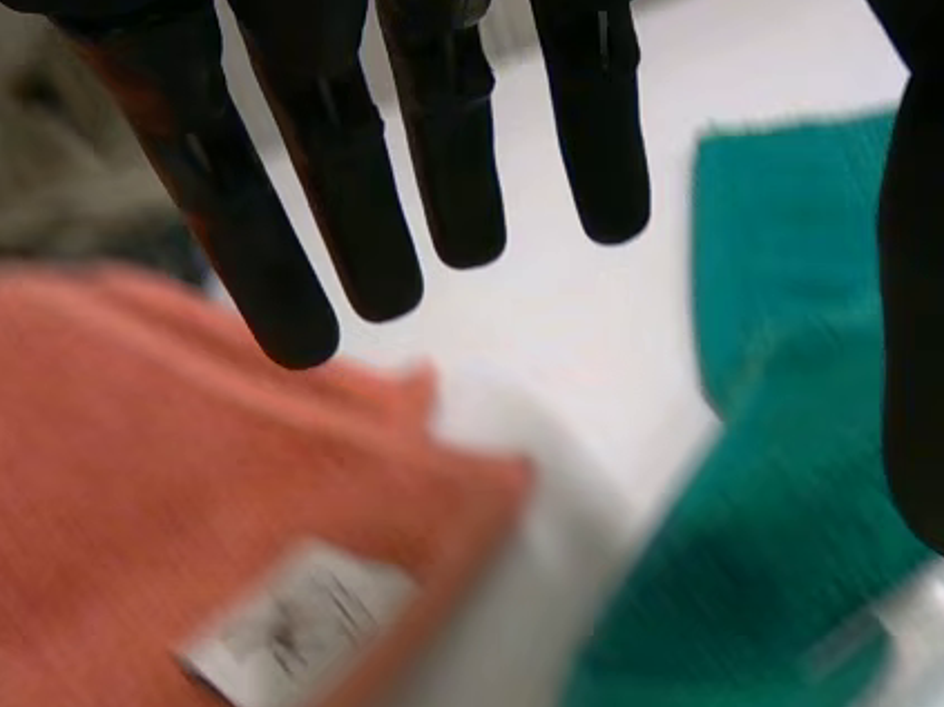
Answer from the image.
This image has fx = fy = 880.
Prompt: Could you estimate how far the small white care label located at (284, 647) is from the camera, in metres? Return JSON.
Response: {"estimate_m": 0.201}

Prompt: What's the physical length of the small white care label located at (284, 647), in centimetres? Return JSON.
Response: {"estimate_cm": 5.0}

